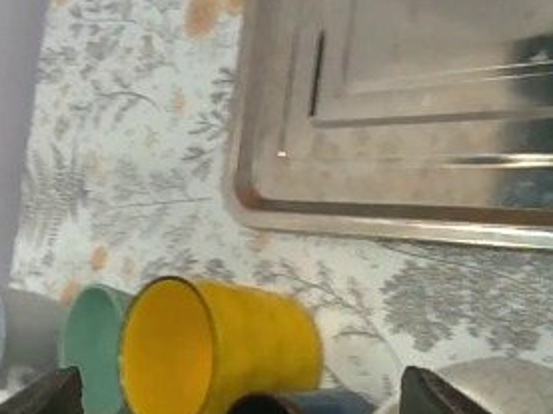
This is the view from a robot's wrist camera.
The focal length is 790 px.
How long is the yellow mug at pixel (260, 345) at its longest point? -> 11.2 centimeters
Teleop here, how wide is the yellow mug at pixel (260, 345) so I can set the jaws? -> 7.2 centimeters
